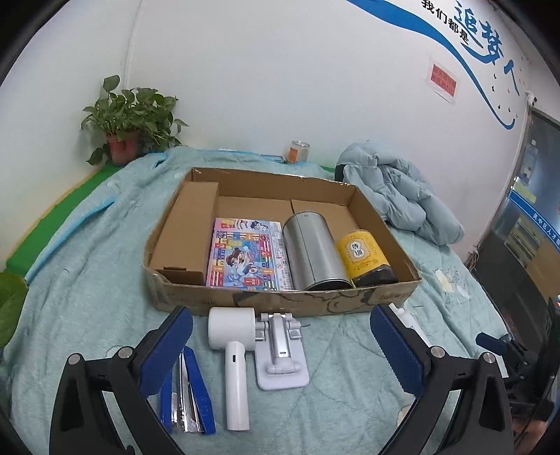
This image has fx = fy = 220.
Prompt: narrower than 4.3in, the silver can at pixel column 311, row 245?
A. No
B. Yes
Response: B. Yes

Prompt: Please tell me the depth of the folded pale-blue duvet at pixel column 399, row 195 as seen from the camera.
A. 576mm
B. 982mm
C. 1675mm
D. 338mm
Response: A. 576mm

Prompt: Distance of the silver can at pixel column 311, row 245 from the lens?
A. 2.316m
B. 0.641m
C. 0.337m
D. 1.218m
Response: C. 0.337m

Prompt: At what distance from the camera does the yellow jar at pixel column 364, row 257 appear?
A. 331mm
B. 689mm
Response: A. 331mm

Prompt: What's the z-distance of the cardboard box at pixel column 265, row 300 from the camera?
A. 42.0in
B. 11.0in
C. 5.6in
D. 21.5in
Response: B. 11.0in

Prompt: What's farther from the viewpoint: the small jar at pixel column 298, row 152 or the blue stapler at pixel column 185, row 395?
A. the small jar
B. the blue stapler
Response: A. the small jar

